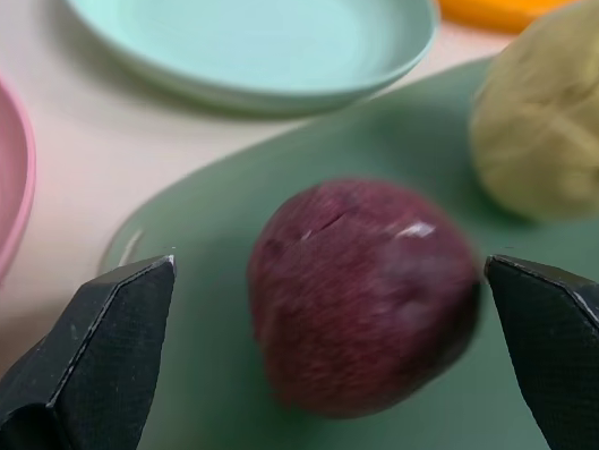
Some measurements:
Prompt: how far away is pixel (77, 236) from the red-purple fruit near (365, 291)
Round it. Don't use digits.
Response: Eleven centimetres

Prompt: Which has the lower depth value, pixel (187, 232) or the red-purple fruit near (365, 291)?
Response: The red-purple fruit near (365, 291)

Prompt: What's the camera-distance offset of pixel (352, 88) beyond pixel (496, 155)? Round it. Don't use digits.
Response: Four centimetres

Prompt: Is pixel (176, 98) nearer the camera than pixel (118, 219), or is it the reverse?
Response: Pixel (118, 219)

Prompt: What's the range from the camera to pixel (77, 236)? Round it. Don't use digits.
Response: Fifteen centimetres

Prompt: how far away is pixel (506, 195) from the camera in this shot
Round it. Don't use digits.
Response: Seventeen centimetres

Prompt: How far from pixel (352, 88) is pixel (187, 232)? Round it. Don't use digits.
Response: Ten centimetres

